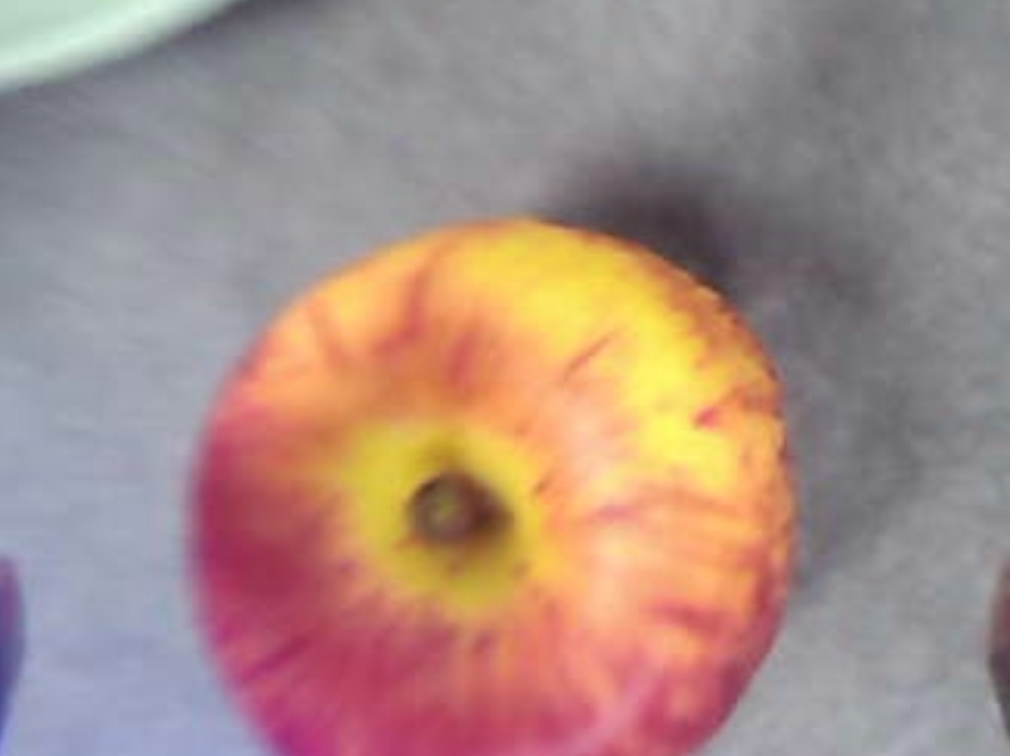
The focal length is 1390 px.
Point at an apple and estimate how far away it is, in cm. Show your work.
Position in the image: (494, 484)
Opposite edges: (193, 525), (791, 525)
Size in the image = 791 - 193 = 598 px
Physical size: about 6.4 cm
Depth = focal length * physical size / size in the image = 1390 * 6.4 / 598 = 14.9 cm
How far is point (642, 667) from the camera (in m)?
0.139
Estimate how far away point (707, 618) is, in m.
0.140
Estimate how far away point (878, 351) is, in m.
0.199
